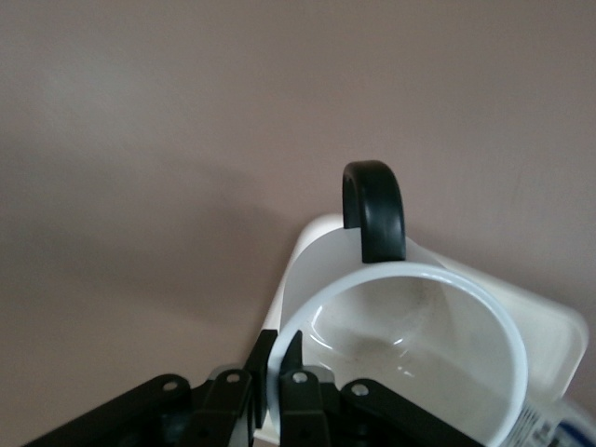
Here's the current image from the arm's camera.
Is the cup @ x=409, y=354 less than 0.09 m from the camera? No.
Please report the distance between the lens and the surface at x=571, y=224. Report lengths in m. Approx. 0.349 m.
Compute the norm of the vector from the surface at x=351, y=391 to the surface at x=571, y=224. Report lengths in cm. Approx. 34.9 cm.
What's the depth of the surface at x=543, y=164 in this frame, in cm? Approx. 34.0 cm.
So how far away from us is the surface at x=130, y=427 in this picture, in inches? Approx. 3.7 in.
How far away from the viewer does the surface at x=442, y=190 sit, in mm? Approx. 335 mm.
